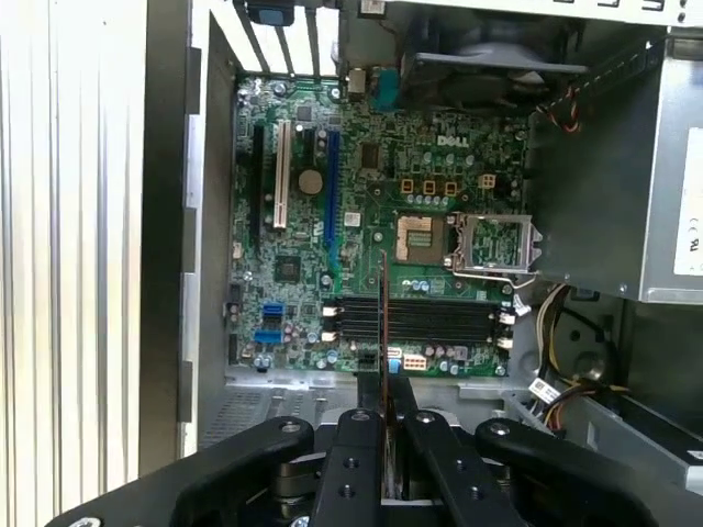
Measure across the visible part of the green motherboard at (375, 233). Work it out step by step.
True size: about 20.5 cm
Opposite edges: (368, 356), (382, 112)
Size in the image = sqrt((382 - 368)^2 + (356 - 112)^2) = 244 px
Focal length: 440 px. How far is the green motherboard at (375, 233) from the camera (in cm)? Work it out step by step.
Distance = focal length * true size / size in the image = 440 * 20.5 / 244 = 37.0 cm
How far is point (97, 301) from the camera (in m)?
0.38
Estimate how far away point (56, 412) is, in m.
0.39
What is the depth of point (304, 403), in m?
0.35
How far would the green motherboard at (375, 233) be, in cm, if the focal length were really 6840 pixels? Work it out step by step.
Distance = focal length * true size / size in the image = 6840 * 20.5 / 244 = 574.7 cm
